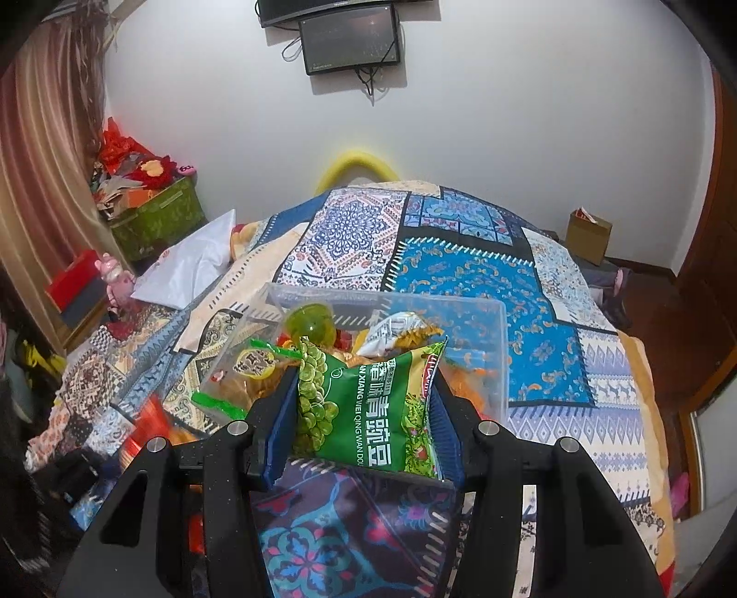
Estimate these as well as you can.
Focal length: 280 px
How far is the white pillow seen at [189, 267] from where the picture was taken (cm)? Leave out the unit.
77.2
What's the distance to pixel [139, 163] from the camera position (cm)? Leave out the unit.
111.7
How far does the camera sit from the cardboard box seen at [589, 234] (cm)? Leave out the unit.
86.2
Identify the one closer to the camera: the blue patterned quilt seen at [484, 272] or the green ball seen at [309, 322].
green ball
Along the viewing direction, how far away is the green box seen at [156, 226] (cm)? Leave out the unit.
114.8
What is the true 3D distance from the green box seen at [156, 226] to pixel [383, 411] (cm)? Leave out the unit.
155.1
